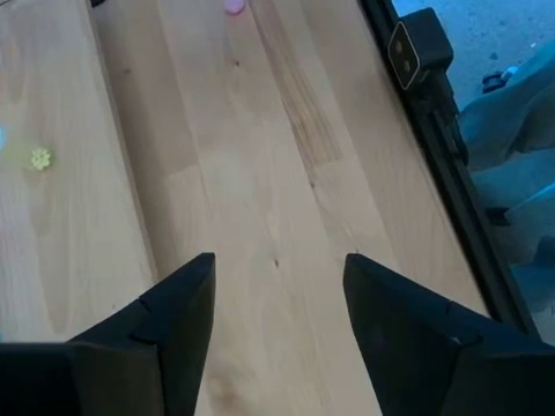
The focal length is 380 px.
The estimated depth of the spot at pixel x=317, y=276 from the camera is 32.2 cm.
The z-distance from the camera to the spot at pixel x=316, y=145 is 34.3 cm.
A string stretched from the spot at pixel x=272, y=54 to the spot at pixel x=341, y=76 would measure 7.1 cm.
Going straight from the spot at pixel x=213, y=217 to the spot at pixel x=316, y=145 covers 11.5 cm.
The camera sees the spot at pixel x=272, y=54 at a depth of 36.6 cm.
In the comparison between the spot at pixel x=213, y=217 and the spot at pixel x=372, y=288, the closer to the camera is the spot at pixel x=372, y=288.
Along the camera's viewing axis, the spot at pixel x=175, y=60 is 38.0 cm out.
